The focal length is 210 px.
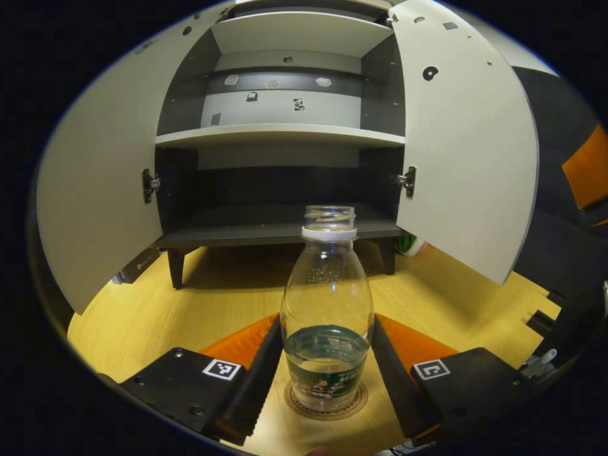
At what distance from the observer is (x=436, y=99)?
20.5 centimetres

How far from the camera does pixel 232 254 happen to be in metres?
0.491

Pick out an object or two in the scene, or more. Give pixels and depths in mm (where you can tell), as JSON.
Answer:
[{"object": "grey cabinet", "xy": [277, 135]}, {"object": "clear uncapped plastic bottle", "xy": [327, 316]}, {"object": "light wooden table", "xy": [189, 316], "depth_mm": 275}, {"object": "round brown coaster", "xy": [327, 414]}]

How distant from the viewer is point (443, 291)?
1.063 ft

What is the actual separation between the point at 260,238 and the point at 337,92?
21.76 inches

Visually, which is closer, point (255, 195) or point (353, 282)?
point (353, 282)

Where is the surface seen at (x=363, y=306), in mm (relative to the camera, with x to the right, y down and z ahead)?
(34, 53, 107)

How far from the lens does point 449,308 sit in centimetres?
27.4

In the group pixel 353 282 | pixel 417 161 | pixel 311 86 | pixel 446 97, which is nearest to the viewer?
pixel 353 282

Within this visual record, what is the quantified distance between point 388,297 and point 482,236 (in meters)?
0.213

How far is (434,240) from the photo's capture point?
0.264m

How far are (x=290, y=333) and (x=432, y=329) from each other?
0.887ft

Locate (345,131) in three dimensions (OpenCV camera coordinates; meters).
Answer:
(0.062, -0.177, 0.287)

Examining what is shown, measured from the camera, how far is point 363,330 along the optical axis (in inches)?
4.06

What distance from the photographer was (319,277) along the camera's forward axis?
108 mm

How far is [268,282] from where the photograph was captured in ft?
1.282

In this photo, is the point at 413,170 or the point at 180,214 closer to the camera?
the point at 413,170

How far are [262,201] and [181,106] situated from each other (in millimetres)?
374
